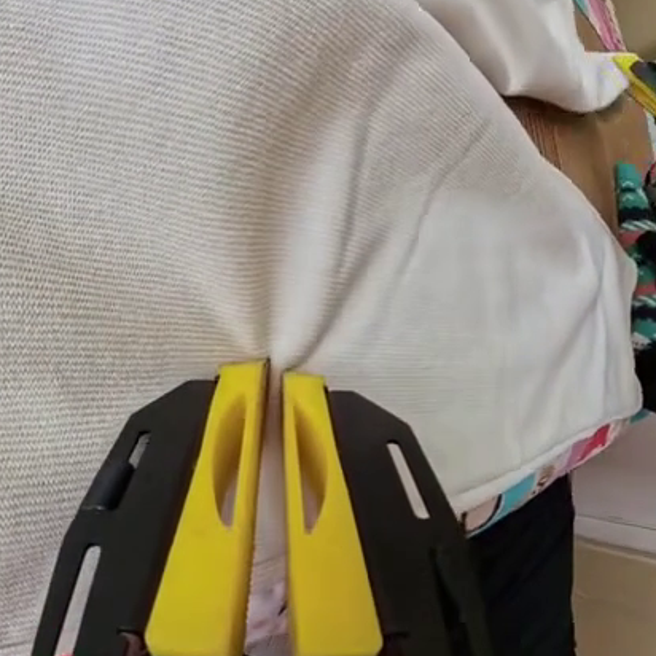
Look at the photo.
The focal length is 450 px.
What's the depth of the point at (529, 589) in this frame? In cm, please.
60.3 centimeters
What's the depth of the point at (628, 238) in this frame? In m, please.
0.771 meters
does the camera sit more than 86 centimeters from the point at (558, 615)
No
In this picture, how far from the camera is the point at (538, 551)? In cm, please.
63.6 centimeters
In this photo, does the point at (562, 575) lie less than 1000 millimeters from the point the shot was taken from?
Yes
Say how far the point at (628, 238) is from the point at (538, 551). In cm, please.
59.5 centimeters
